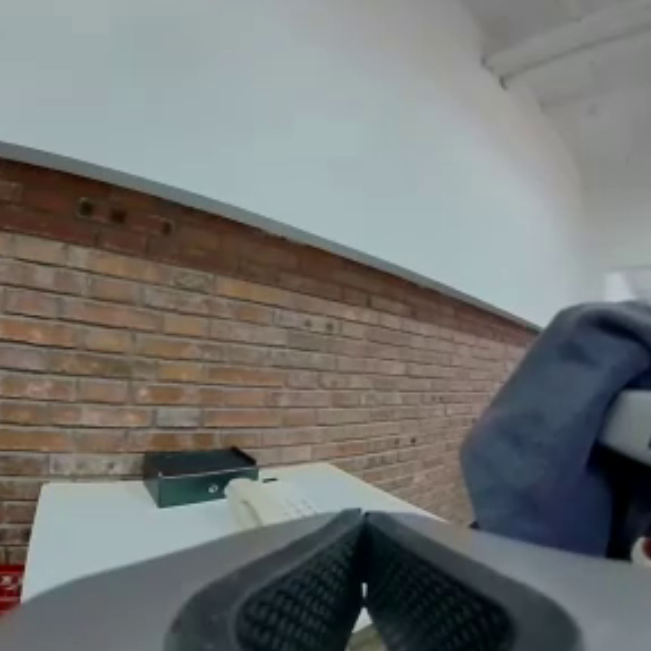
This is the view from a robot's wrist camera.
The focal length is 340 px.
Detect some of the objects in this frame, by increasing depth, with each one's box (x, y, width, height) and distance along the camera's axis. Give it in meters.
- cream plastic object: [225, 479, 93, 50]; 0.575 m
- dark green box: [143, 447, 116, 61]; 0.642 m

